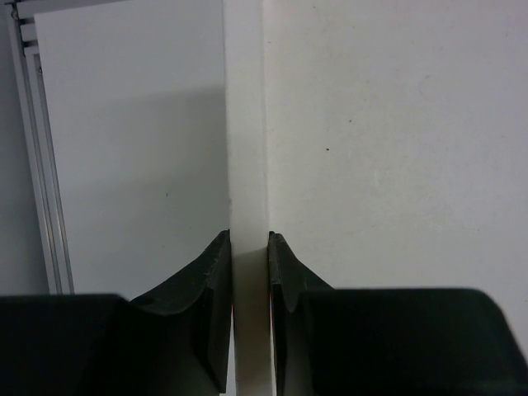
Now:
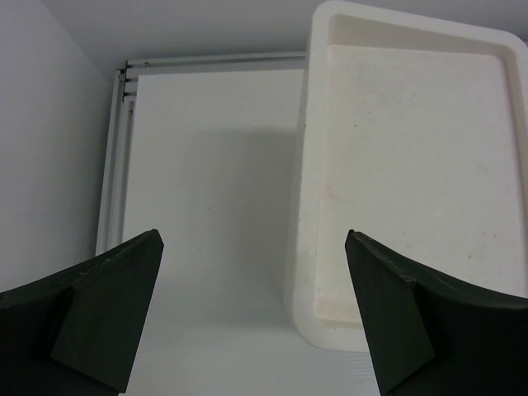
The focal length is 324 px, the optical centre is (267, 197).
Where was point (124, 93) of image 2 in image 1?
[23, 43]
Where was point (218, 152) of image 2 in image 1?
[164, 118]
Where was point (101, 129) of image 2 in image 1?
[10, 96]
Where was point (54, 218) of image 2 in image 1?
out of view
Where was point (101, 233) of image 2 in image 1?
[44, 236]
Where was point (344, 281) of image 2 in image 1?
hidden
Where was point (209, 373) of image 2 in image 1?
hidden
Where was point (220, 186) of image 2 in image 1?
[175, 164]
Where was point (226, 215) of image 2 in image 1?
[188, 201]
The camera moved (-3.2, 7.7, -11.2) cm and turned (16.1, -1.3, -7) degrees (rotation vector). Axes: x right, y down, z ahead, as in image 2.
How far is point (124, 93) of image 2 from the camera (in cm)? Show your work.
Same point in image 1: (23, 43)
Lens distortion: small
Without the rotation = (23, 43) rotated by (-16.1, 1.3, 7) degrees = (69, 121)
Parallax in x = 69 - 124 = -55 px
Pixels from centre = 69 - 267 = -198 px
Depth = (focal length * move right - pixels from centre * move ahead) / parallax = (324 * (-3.2) - (-198) * (-11.2)) / (-55) = (-1036.8 - 2217.6) / (-55) = -3254.4 / (-55) = 59.2 cm
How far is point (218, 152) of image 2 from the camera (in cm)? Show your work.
Same point in image 1: (164, 118)
Lens distortion: small
Without the rotation = (164, 118) rotated by (-16.1, 1.3, 7) degrees = (180, 200)
Parallax in y = 200 - 152 = 48 px
Pixels from centre = 200 - 197 = 3 px
Depth = (focal length * move down - pixels from centre * move ahead) / parallax = (324 * 7.7 - 3 * (-11.2)) / 48 = (2494.8 - (-33.6)) / 48 = 2528.4 / 48 = 52.7 cm
